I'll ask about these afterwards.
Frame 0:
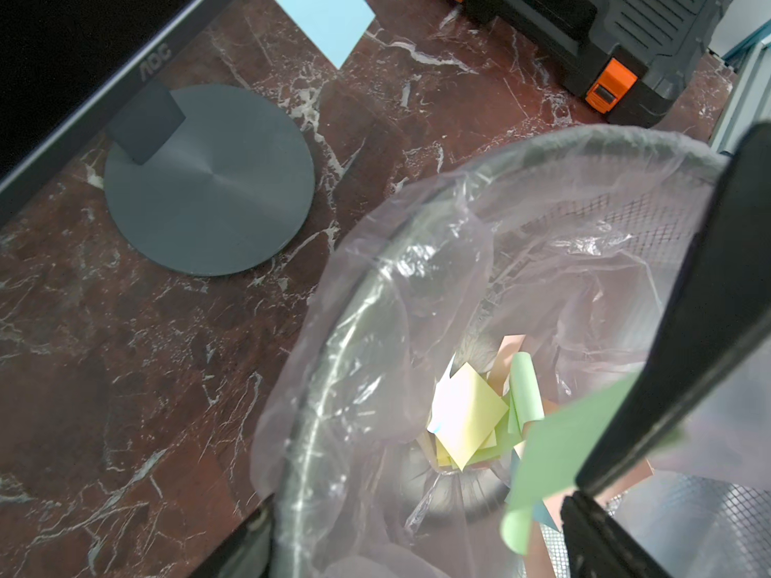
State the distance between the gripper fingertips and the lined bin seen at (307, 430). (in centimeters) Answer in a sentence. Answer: The Euclidean distance from the gripper fingertips to the lined bin seen at (307, 430) is 3.8 cm.
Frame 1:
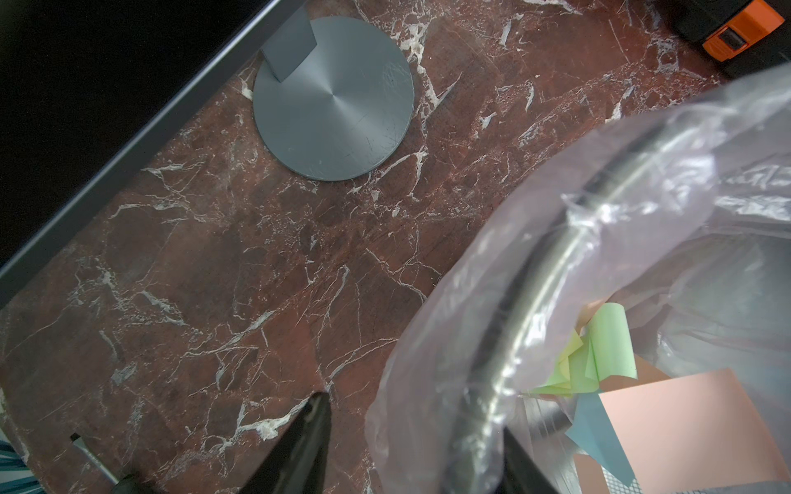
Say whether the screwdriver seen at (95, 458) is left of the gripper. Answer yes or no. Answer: Yes.
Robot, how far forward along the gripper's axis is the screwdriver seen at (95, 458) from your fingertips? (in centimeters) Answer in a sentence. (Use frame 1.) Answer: Only counting the approach direction, the screwdriver seen at (95, 458) is forward of the fingertip plane by 11.3 cm.
